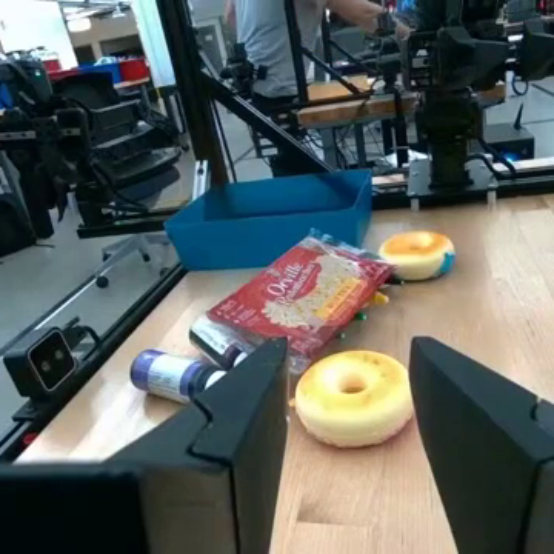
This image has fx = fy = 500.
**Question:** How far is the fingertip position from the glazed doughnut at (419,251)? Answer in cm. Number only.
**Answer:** 44.2

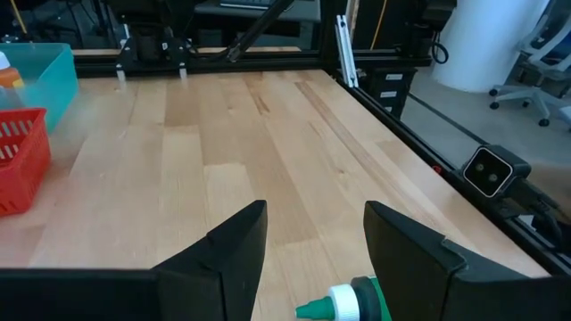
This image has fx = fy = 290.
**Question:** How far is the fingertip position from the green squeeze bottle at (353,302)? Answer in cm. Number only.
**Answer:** 11.4

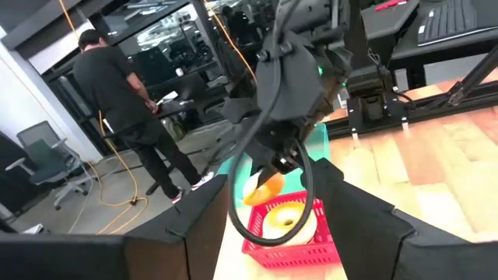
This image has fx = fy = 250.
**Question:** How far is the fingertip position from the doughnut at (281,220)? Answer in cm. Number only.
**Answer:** 30.7

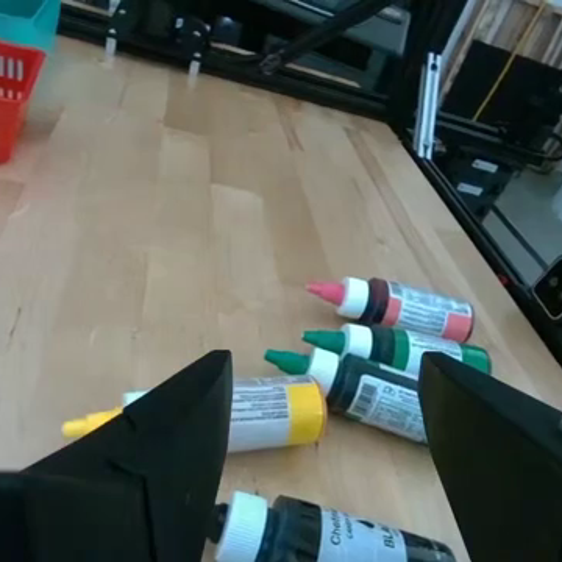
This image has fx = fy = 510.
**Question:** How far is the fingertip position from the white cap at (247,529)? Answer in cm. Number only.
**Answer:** 12.3

